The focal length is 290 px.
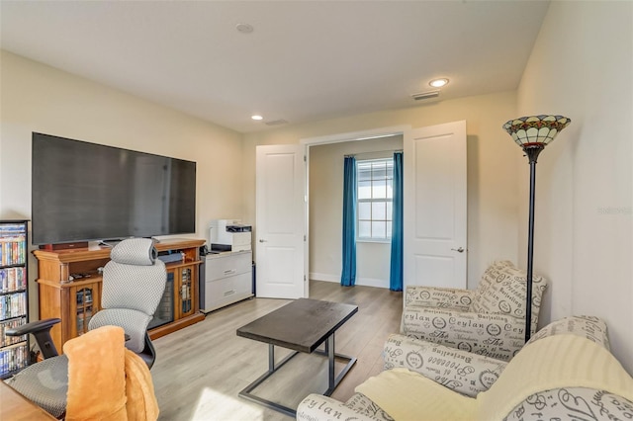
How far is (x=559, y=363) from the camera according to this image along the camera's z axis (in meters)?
0.80

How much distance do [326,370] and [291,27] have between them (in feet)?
8.40

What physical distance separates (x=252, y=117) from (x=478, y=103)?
2744mm

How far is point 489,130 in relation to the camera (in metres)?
3.19

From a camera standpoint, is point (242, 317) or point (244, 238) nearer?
point (242, 317)

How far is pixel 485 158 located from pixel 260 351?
3.02 metres

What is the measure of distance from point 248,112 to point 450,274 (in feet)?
10.1

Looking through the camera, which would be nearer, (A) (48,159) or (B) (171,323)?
(A) (48,159)

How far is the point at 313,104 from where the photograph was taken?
3.53 metres

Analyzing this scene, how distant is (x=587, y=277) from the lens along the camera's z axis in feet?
4.20

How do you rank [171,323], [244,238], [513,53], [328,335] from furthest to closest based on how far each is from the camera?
[244,238], [171,323], [513,53], [328,335]

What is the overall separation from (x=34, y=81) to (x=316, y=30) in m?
2.42

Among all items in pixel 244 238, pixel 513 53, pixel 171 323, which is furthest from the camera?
pixel 244 238

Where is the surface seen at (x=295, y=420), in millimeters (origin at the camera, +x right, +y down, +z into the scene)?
(-127, 1253, 1755)

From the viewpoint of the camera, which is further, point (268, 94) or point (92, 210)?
point (268, 94)

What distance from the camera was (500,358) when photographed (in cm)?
170

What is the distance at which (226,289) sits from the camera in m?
3.82

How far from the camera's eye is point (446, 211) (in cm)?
320

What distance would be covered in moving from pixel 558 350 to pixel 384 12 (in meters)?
2.00

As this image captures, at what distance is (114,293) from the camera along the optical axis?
174cm

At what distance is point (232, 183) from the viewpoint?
15.1 ft

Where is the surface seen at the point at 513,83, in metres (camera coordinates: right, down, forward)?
(1.96, -1.26, 2.93)

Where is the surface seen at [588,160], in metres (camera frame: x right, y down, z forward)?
(1.18, -0.22, 1.27)
